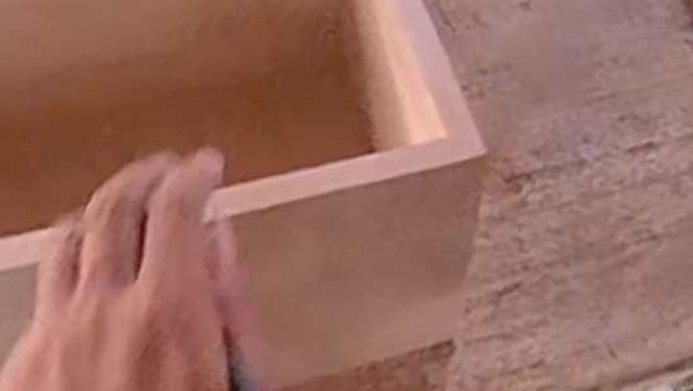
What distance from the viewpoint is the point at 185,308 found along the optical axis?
32.6 cm

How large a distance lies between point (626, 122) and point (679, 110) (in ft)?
0.175

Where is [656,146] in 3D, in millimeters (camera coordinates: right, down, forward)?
(272, -43, 786)

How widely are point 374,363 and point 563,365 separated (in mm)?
143

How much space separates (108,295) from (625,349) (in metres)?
0.479

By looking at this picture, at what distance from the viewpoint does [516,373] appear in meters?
0.684

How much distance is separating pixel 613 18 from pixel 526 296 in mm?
311

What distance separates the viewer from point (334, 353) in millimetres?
691

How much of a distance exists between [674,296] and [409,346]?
21.6 cm

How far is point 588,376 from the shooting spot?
688mm

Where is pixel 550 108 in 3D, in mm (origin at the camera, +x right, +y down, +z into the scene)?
(181, -77, 804)

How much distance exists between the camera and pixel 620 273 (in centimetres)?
72.7

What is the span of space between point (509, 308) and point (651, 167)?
0.188 meters

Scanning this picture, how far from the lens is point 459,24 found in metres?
0.853

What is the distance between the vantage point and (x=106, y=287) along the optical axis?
0.331 m

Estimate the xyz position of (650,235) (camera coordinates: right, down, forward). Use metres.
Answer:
(0.251, 0.033, 0.741)

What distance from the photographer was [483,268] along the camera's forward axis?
0.727 m

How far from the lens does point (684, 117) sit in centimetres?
80.2
